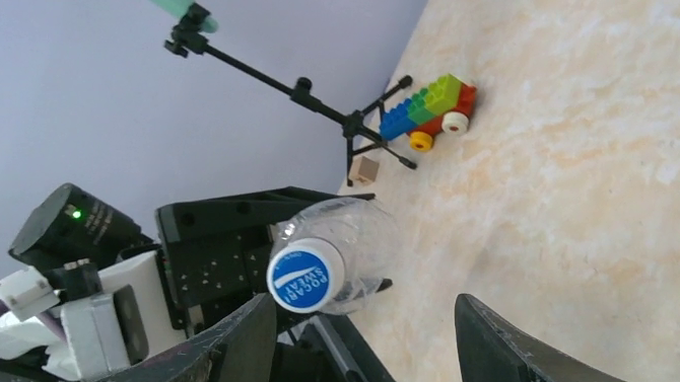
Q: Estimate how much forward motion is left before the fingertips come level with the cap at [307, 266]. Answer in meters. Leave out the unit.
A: 0.030
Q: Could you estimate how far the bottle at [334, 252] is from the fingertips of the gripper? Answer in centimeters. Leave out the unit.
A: 5.1
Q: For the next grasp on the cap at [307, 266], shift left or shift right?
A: left
